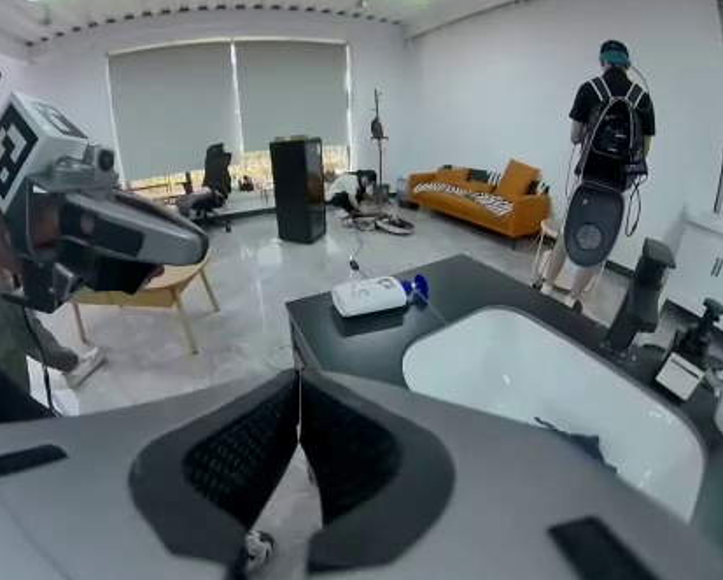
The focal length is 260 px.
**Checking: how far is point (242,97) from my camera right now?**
Somewhere near 269.3 centimeters.

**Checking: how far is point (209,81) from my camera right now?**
Somewhere near 238.1 centimeters.

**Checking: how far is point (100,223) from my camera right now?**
Somewhere near 11.6 centimeters.

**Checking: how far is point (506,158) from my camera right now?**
Somewhere near 285.8 centimeters.

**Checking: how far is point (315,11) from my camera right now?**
Somewhere near 241.9 centimeters.

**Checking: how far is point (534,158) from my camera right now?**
Somewhere near 257.7 centimeters.

